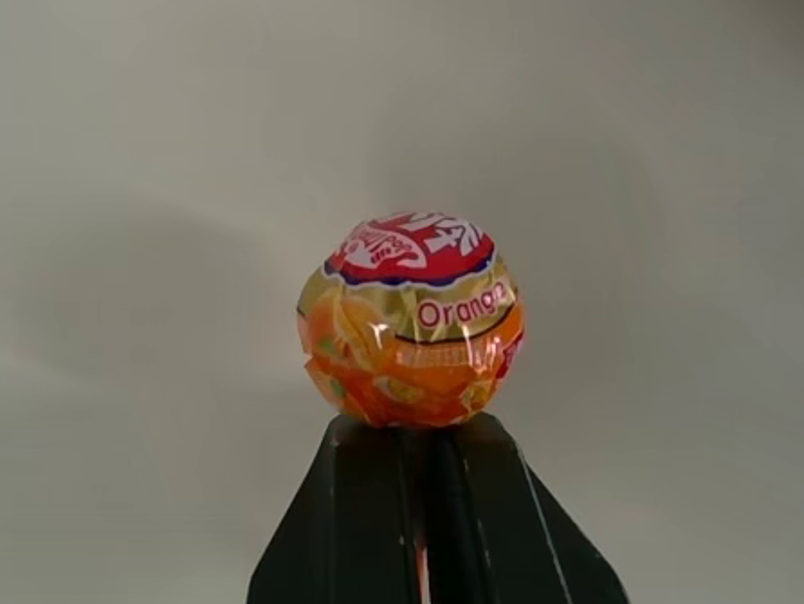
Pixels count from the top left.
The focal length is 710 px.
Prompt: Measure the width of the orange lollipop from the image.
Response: 2.7 cm

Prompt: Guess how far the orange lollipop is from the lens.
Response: 7.9 cm

